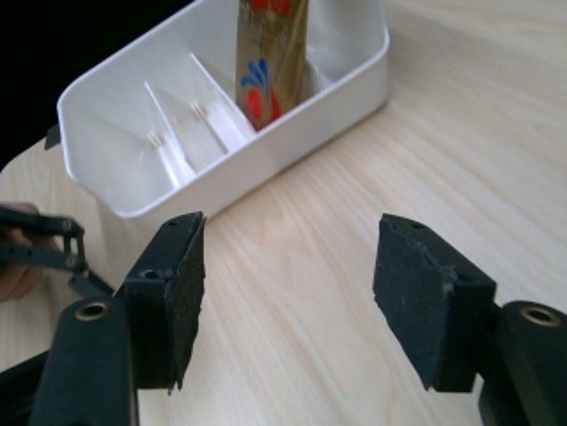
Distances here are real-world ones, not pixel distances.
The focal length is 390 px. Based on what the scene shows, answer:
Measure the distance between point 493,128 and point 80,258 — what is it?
0.27m

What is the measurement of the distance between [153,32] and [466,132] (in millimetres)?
251

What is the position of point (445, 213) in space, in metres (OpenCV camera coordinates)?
(0.096, 0.001, 0.237)

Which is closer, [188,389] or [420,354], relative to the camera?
[420,354]

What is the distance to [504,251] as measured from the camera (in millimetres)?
214

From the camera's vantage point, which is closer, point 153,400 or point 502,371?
point 502,371

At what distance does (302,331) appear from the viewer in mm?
224

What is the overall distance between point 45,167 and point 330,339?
396mm

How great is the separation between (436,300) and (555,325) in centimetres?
1.8

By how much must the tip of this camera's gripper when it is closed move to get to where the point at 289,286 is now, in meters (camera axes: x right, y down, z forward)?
(0.004, 0.040, 0.130)

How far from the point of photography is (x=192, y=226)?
3.69 inches

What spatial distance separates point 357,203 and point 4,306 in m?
0.32

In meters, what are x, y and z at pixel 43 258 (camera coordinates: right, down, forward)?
(-0.136, 0.026, 0.207)

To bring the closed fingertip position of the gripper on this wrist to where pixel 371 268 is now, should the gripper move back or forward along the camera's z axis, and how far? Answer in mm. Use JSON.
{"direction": "forward", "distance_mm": 119}

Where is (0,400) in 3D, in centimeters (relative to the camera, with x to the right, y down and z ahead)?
(-4.6, 3.0, 5.9)

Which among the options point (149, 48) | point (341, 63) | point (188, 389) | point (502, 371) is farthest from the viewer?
point (341, 63)

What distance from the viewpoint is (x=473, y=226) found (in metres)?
0.23

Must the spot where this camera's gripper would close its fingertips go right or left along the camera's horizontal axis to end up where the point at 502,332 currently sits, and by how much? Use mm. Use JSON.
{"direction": "right", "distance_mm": 37}

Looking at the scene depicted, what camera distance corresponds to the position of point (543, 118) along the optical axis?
0.828ft

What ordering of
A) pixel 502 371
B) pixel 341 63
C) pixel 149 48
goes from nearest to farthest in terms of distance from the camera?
pixel 502 371 → pixel 149 48 → pixel 341 63

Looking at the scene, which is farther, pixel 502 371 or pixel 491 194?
pixel 491 194

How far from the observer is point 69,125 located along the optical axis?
28.0cm

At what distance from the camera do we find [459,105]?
280 millimetres

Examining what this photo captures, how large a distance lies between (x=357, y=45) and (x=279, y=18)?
9.2 cm

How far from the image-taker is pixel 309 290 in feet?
0.78

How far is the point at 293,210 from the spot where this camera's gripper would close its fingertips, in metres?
0.16

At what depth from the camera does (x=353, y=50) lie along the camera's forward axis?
323mm
